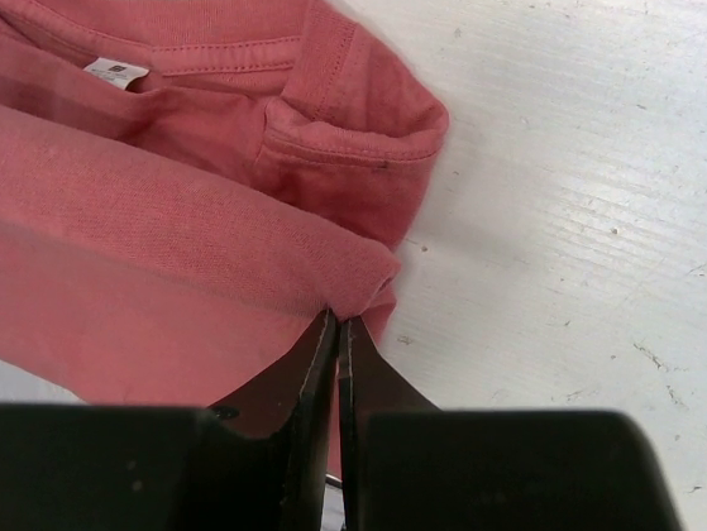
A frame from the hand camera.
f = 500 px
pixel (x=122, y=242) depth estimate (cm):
15.4
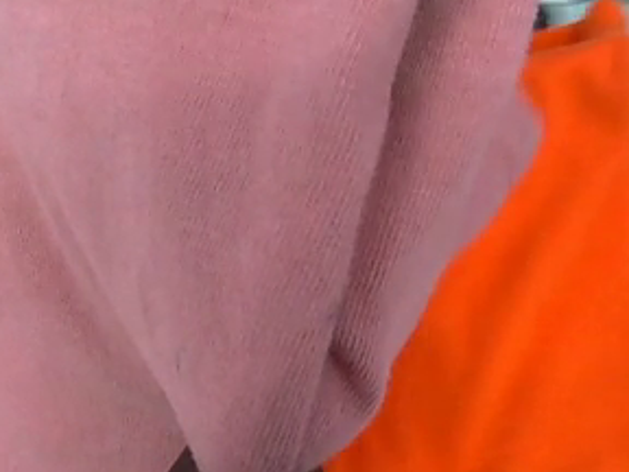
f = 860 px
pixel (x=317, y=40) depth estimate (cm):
13.4
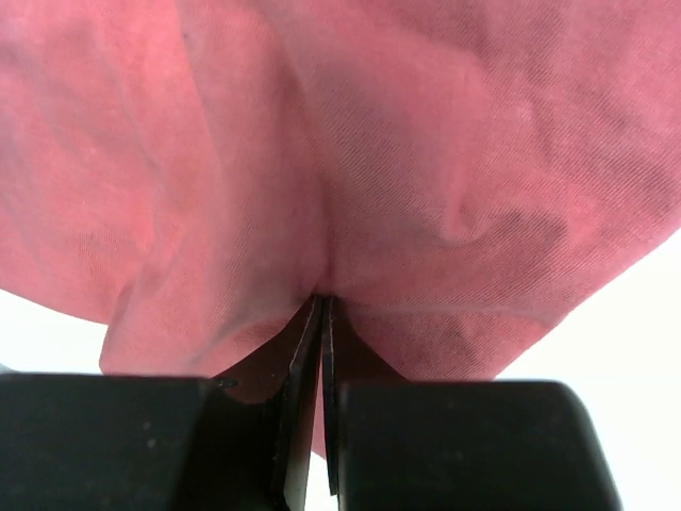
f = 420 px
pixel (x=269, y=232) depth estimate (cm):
12.6
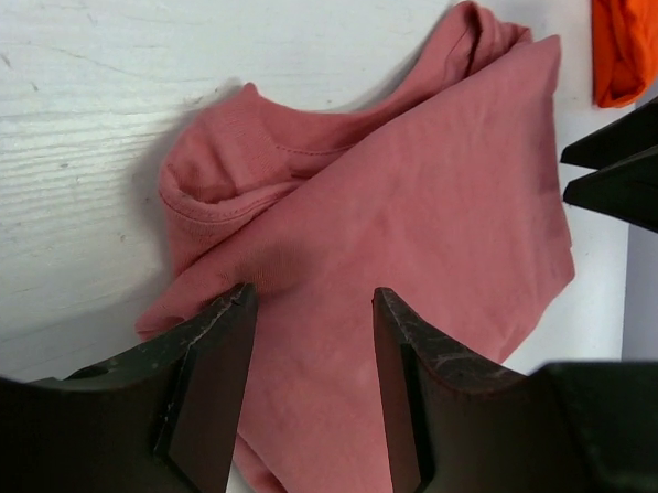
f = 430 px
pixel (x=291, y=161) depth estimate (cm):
17.1
